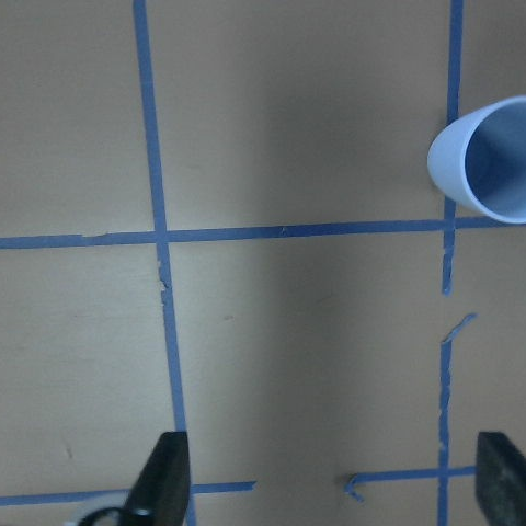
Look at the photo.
How much more must the gripper move forward for its fingers to be level with the cup?
24.2 centimetres.
Is the cup leftward or rightward of the gripper?
Right.
In the wrist camera image, does the gripper need to move up or down to point straight at the cup?
Up.
